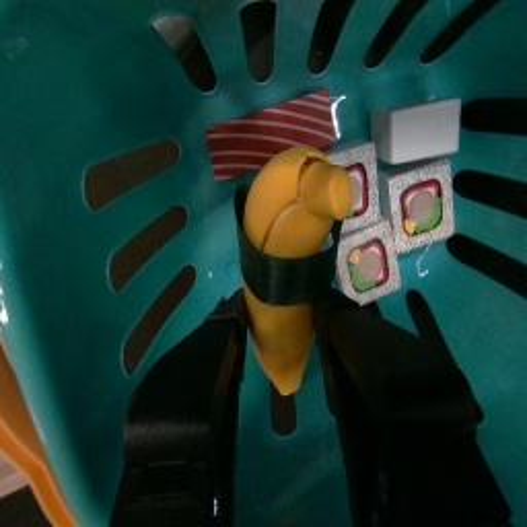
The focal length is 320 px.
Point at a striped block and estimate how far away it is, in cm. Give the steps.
Location: (237, 147)
Opposite edges: (210, 156), (329, 117)
Size in pixels = √((329 − 210)² + (156 − 117)²) = 125 px
Physical size ≈ 7.4 cm
Depth = focal length × physical size ÷ size in pixels = 320 × 7.4 ÷ 125 = 18.9 cm
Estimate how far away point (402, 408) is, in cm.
7.1
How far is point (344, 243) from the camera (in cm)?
20.0
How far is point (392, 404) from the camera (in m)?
0.07
